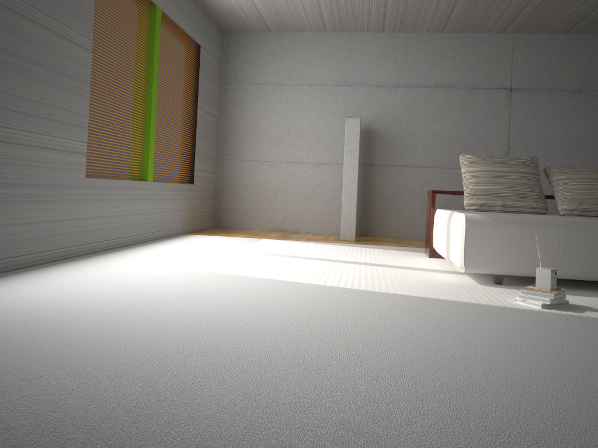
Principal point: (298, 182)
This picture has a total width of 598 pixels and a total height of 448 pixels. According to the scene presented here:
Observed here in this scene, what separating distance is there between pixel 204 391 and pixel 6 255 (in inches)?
97.7

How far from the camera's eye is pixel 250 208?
813 centimetres

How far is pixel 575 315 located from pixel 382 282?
1.26 m

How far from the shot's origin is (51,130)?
3.87 m

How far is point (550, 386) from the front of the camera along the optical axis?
70.0 inches

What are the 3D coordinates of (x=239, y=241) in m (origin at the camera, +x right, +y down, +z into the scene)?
(-0.72, 0.71, 6.17)

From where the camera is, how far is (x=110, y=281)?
3.31 m

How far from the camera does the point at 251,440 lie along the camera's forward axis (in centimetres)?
130

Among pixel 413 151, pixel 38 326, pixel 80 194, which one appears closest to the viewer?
pixel 38 326

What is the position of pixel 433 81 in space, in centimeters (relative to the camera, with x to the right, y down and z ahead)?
(204, -153, 783)

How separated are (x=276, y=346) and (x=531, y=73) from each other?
6981 mm

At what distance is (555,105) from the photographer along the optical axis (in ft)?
24.9

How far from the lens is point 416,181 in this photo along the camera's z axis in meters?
7.82

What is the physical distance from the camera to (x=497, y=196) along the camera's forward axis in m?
5.06

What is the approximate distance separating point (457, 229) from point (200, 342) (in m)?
2.55

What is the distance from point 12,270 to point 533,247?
3.68m

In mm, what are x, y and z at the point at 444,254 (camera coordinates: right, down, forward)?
(1307, 640, 4632)

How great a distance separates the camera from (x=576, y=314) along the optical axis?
2.98 m

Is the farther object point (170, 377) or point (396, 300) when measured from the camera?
point (396, 300)

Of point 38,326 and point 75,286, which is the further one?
point 75,286

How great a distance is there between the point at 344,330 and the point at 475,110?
614cm

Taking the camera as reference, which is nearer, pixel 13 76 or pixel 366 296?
pixel 366 296

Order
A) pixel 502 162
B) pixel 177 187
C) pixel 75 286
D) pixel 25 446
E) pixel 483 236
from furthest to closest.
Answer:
pixel 177 187 → pixel 502 162 → pixel 483 236 → pixel 75 286 → pixel 25 446
